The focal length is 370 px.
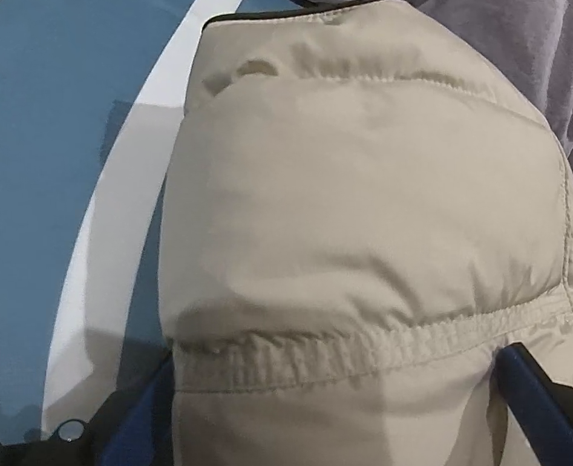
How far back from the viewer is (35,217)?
11.9 centimetres

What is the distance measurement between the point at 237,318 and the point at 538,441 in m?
0.085

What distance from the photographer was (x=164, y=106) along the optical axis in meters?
0.167

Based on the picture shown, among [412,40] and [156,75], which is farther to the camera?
[156,75]

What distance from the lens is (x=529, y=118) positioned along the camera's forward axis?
120 millimetres

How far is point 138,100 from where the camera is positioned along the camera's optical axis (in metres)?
0.159

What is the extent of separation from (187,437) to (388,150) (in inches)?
3.75

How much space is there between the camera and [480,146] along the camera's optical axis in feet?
0.343

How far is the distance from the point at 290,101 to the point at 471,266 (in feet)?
0.222

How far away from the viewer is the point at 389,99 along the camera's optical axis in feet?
0.324

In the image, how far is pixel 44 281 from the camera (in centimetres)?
11.6

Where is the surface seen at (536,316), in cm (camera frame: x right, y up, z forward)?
(8.8, -3.0, 10.8)

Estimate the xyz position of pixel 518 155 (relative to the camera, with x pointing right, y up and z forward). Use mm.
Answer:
(81, 29, 111)

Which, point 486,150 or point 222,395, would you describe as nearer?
point 222,395

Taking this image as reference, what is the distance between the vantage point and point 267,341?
84 millimetres

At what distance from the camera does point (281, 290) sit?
0.275ft

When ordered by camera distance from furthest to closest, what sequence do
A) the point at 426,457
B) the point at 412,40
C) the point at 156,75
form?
1. the point at 156,75
2. the point at 412,40
3. the point at 426,457

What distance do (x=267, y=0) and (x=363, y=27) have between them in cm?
17.8

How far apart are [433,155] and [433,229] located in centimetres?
2.2

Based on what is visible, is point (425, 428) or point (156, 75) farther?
point (156, 75)

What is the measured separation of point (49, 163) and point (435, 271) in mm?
146

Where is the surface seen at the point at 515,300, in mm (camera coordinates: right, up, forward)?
(75, -22, 105)

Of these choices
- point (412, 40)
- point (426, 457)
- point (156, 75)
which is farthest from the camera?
point (156, 75)
